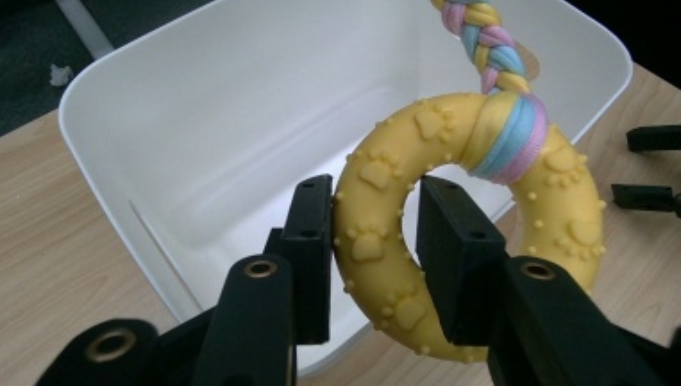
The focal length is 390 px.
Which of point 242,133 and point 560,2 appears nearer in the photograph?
point 560,2

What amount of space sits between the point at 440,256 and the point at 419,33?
0.904 ft

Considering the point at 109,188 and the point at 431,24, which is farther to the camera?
the point at 431,24

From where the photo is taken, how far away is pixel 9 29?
1.259 meters

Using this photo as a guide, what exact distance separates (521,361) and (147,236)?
0.166m

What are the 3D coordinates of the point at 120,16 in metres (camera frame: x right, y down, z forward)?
(-0.752, -0.602, 1.301)

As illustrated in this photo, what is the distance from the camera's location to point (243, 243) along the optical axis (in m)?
0.298

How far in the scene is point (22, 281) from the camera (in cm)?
28.1

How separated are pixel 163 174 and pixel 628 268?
356mm

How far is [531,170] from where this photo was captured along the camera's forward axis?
82mm

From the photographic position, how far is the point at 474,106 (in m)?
0.083

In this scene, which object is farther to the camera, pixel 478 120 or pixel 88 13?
pixel 88 13

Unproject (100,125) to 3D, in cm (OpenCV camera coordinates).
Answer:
(-12.3, -3.4, 19.6)

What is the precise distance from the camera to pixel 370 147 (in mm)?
83

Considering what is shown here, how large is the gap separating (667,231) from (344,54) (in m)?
0.305

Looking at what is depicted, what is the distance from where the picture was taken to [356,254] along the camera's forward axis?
0.264 ft

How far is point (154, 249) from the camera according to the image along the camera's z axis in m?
0.175
